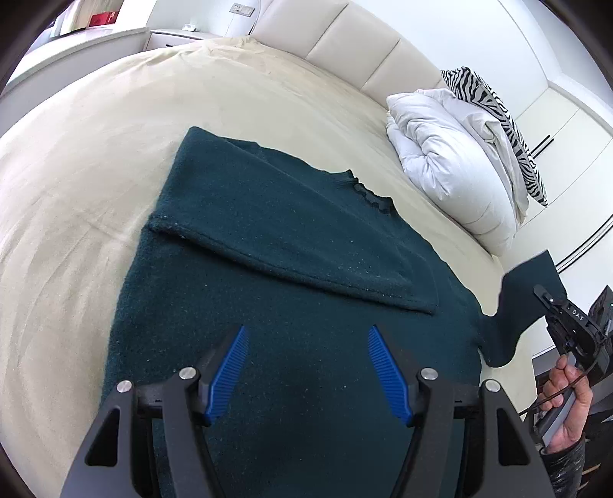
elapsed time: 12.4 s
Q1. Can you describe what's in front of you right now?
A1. I'm looking at a bed with a cream sheet, where a dark teal garment is spread out and partly folded over itself. Black gripper fingers with blue pads are at the bottom of my view, and on the right a hand is holding another gripper that has hold of part of the garment. White bedding and a zebra-striped item are bundled near the padded headboard.

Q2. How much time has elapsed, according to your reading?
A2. 12.4 s

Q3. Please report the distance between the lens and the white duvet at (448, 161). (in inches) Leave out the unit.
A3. 19.1

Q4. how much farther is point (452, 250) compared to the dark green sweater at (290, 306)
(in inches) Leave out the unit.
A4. 11.9

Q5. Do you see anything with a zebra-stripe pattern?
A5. Yes, near the headboard.

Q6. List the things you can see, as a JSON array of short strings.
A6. ["dark teal garment", "bed with cream sheet", "padded headboard", "white bedding", "zebra-striped item", "white cabinets with dark handles", "black gripper fingers with blue pads", "second gripper", "human hand"]

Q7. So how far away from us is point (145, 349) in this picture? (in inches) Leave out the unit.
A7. 3.9

